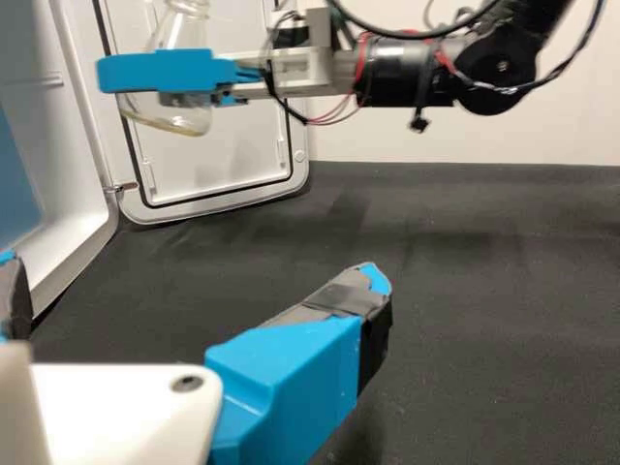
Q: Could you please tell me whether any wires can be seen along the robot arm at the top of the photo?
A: Yes, wires are visible.
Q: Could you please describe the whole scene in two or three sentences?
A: A robot arm with blue gripper fingers reaches in from the upper right and holds a clear glass flask in front of an open white door with a dark seal. Below is a broad black surface, with a plain pale wall behind it. In the foreground, another gripper's blue, grey and white parts extend into view from the lower left.
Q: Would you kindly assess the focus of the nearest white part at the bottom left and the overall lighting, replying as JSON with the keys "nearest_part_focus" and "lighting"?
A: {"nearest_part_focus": "blurry", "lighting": "adequate, soft indoor light"}
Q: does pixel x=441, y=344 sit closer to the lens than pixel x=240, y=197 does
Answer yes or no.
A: yes
